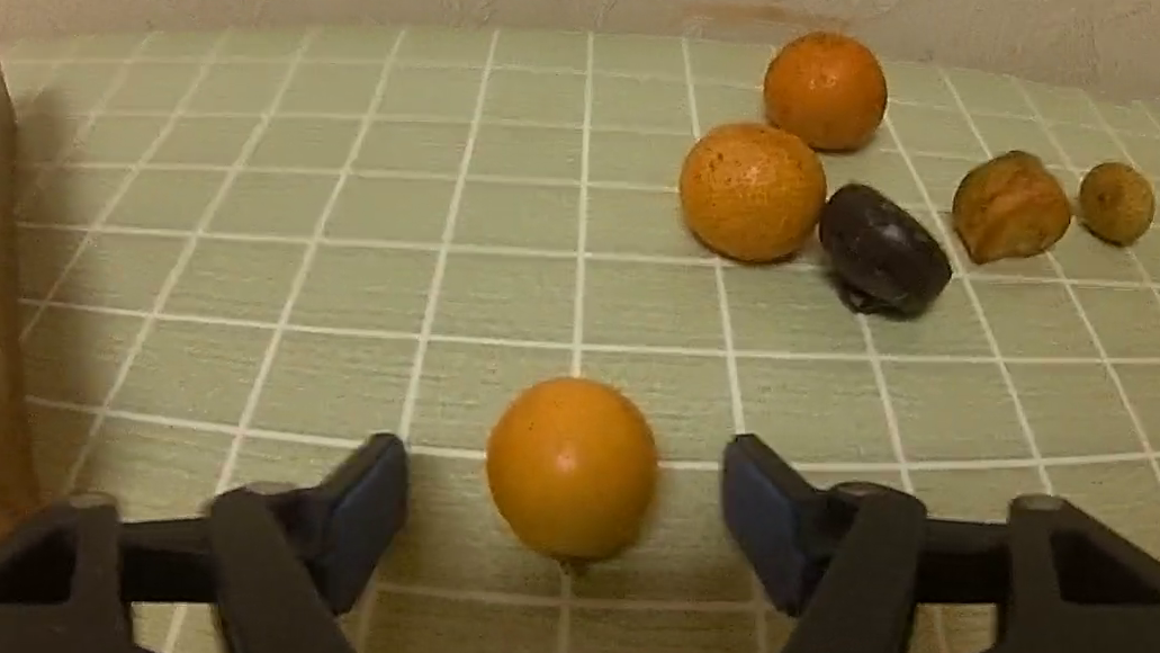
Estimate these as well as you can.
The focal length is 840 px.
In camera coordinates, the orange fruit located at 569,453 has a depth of 145 mm.
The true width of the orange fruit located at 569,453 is 32 mm.
